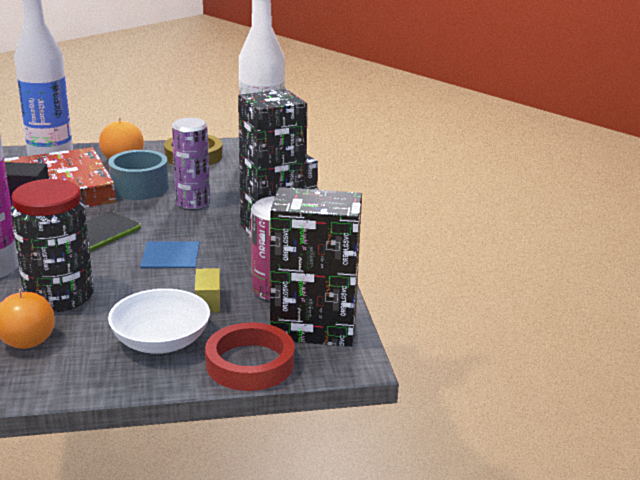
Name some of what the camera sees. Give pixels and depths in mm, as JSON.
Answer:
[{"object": "box", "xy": [270, 146], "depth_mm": 1216}]

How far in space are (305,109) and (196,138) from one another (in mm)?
194

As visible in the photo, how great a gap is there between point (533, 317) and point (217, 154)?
3.568ft

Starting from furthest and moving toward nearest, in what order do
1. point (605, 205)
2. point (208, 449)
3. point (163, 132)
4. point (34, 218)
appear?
point (163, 132), point (605, 205), point (208, 449), point (34, 218)

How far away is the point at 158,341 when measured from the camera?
990 millimetres

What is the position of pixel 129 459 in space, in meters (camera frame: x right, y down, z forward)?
(-0.378, 0.435, 1.767)

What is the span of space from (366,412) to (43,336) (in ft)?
3.360

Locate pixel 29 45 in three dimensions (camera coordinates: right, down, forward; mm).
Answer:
(-461, -309, 1414)

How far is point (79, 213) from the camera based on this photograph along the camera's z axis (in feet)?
3.502

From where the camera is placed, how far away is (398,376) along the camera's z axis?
2.036 metres

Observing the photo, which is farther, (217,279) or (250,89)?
(250,89)

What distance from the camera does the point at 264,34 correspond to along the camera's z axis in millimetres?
1426

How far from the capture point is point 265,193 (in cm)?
124.5

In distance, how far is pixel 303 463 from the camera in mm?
1769

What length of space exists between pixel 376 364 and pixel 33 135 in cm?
77.3

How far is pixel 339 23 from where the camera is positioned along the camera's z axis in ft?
14.383

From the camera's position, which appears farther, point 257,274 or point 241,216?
point 241,216

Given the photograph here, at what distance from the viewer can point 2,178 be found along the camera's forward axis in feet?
3.731
